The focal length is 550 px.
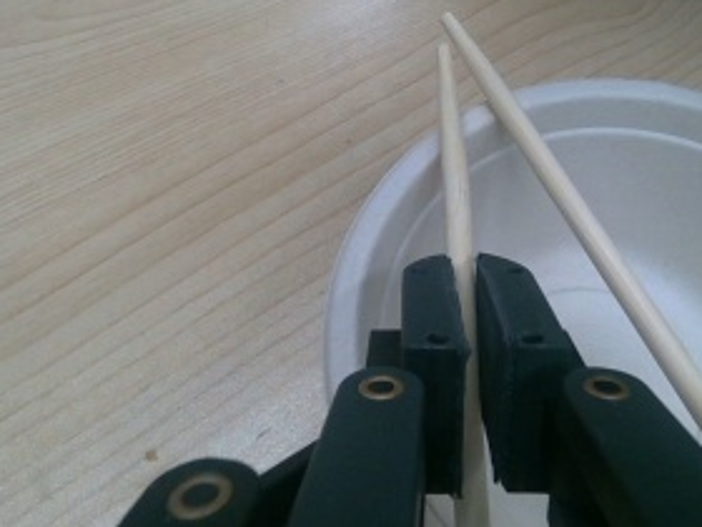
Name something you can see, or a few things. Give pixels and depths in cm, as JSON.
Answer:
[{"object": "table", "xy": [104, 159], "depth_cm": 19.0}]

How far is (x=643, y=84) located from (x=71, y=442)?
175 millimetres

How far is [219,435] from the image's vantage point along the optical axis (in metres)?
0.15

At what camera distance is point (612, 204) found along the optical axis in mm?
147

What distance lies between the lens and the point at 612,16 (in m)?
0.21

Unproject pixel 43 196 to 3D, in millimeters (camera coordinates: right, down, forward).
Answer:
(-98, -21, 185)

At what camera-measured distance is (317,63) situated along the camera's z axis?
0.20 m

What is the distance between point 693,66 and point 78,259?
226 mm

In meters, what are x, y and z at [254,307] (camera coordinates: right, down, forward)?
(-0.028, 0.013, 0.163)

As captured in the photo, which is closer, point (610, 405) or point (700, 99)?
point (610, 405)

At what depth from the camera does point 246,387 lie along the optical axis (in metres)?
0.15

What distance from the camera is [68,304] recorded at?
0.549 feet

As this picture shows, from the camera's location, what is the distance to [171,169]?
187 mm

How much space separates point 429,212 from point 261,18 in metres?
0.14

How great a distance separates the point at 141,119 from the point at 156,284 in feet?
0.21

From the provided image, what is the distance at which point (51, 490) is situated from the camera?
14.5 centimetres

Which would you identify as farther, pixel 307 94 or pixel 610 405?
pixel 307 94
